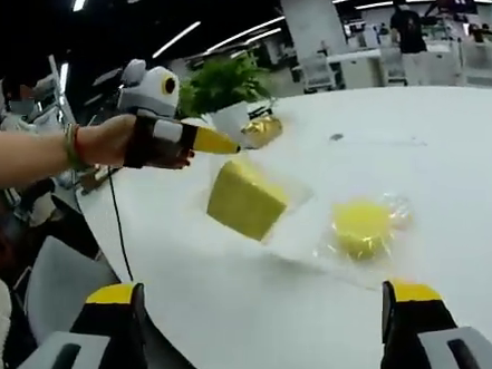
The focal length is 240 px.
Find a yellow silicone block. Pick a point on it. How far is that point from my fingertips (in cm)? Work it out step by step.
Where the fingertips would meet: pixel (281, 278), depth ≈ 12.8 cm
Yellow silicone block: pixel (247, 203), depth ≈ 26.7 cm
Ahead = object depth - fingertip depth = 26.7 - 12.8 = 13.9 cm
Right of the fingertips ≈ -2.8 cm
Down from the fingertips ≈ -3.2 cm
Total distance = √(ahead² + right² + down²) = √(13.9² + (-2.8)² + (-3.2)²) = 14.5 cm
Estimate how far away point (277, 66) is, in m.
5.108
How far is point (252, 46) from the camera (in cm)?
507.6
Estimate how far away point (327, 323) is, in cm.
21.7
